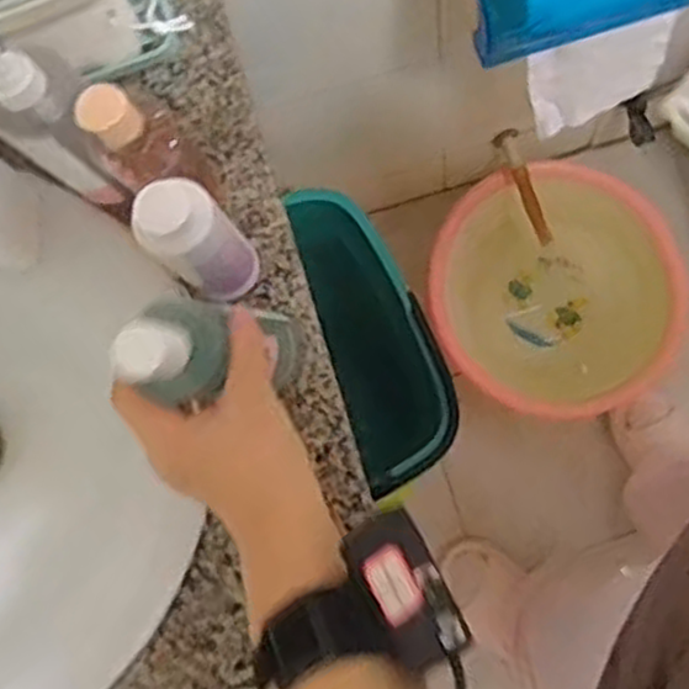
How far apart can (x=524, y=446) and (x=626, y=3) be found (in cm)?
85.6

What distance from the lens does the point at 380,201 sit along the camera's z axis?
1290 mm

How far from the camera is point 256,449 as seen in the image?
484 millimetres

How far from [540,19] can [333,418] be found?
0.357 m

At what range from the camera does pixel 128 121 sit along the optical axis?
0.543m

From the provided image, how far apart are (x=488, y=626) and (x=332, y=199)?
64.9cm

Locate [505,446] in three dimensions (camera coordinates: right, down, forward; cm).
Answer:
(26.0, 15.8, 143.2)

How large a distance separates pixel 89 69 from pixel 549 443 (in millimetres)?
996

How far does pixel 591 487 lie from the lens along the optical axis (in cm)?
141.2

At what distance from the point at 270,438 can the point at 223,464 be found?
0.028 m

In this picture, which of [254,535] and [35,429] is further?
[35,429]

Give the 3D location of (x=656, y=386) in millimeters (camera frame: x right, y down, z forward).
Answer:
(462, 61, 1297)

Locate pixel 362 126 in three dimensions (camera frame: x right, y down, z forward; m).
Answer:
(0.027, -0.305, 1.217)

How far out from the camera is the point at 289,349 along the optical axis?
0.599 m

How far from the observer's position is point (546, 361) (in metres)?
1.398

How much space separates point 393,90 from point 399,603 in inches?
35.06

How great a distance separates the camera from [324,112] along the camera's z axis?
1.204 metres

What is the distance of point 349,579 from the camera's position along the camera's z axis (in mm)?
441

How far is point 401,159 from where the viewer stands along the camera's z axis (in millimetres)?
1261
